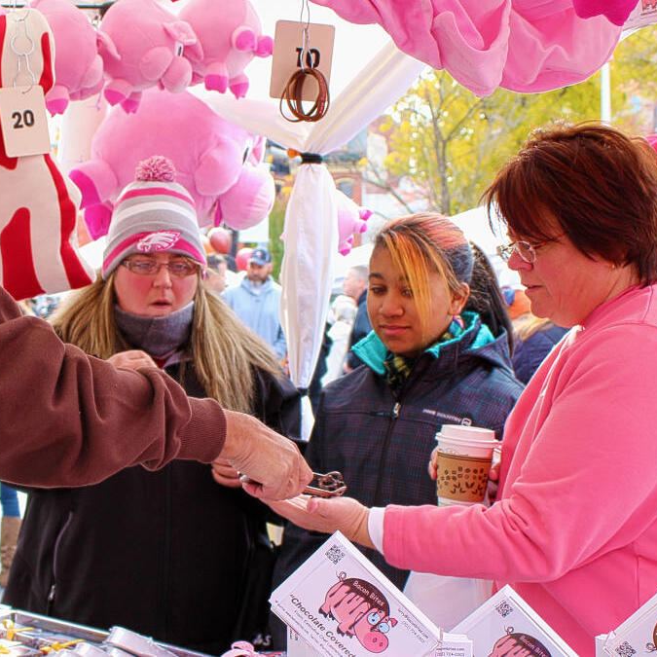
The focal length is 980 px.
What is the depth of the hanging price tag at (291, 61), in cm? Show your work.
Endpoints: (304, 23), (304, 101)
True size ≈ 16.3 cm
Apparent size = 101 − 23 = 78 px
Depth = focal length × true size / apparent size = 980 × 16.3 / 78 = 204.8 cm
